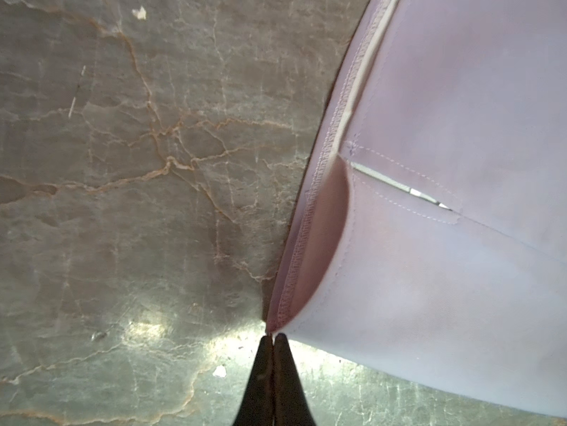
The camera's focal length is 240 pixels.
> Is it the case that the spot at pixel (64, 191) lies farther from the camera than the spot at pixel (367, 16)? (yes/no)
no
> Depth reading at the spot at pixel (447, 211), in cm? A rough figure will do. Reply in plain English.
About 13 centimetres.
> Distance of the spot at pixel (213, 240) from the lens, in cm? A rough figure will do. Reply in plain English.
I'd estimate 13 centimetres.
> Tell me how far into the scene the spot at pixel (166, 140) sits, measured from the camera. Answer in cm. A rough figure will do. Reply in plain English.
The camera is 12 centimetres from the spot at pixel (166, 140).
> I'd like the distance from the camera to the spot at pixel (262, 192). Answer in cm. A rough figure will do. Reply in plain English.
Looks like 14 centimetres.
